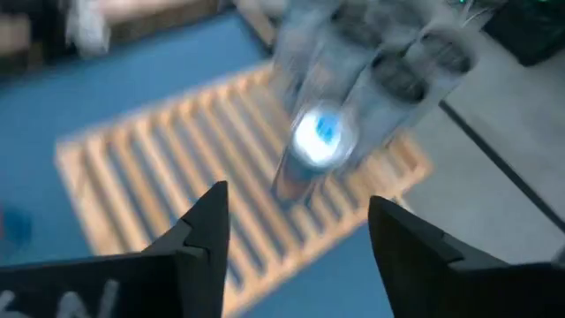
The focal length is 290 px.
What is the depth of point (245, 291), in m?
0.29
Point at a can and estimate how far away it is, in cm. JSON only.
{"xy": [322, 142], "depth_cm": 22.5}
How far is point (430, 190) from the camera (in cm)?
143.4
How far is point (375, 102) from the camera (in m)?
0.23
